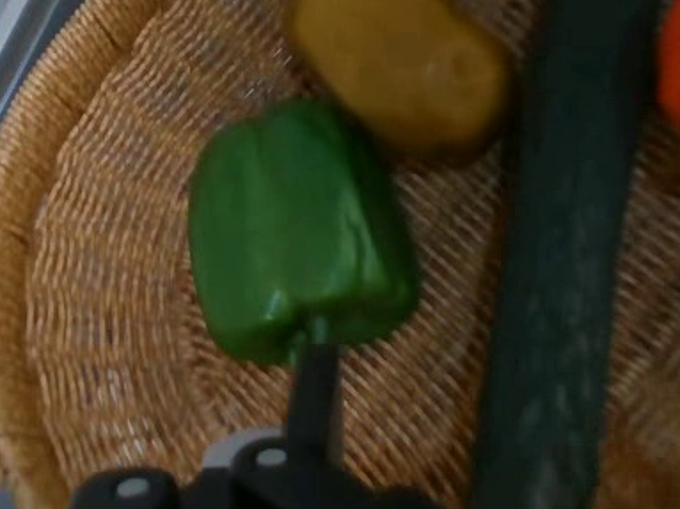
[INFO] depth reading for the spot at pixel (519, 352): 0.31m
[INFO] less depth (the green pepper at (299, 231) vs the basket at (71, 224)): The green pepper
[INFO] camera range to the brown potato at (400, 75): 0.36m
